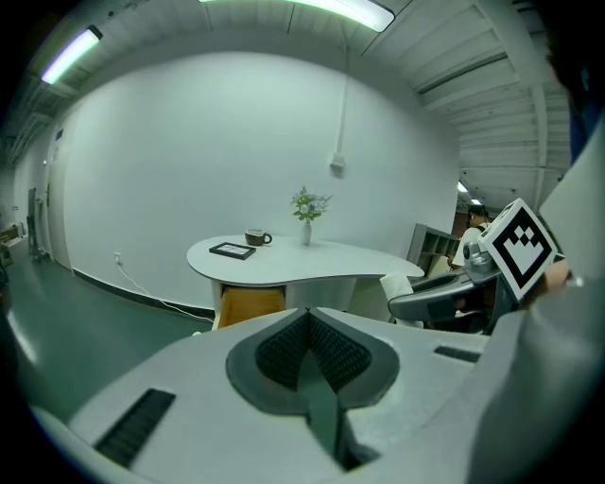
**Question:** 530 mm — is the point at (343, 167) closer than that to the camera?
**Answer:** no

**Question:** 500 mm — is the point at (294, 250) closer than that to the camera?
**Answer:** no

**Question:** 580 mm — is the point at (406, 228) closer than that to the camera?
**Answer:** no

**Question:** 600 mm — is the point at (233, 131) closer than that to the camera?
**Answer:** no

